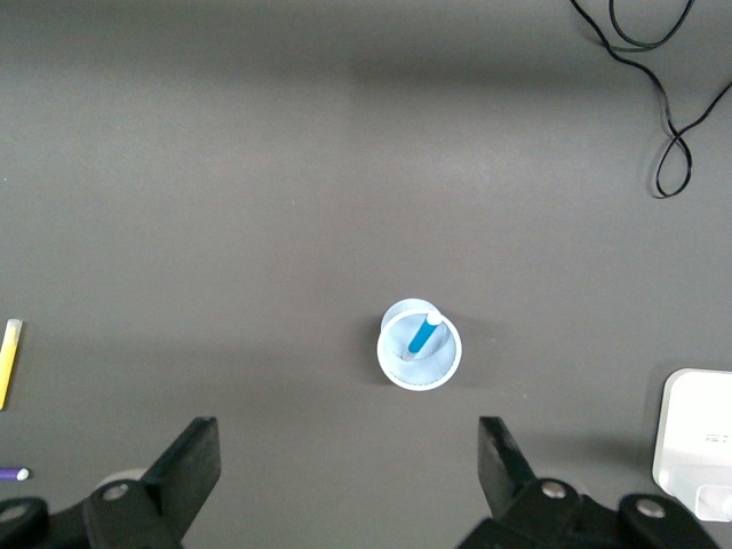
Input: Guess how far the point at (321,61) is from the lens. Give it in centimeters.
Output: about 54.0 cm
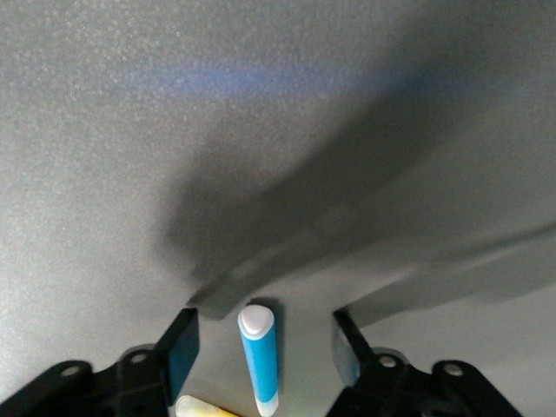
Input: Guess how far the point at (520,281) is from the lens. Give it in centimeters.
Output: about 11.4 cm
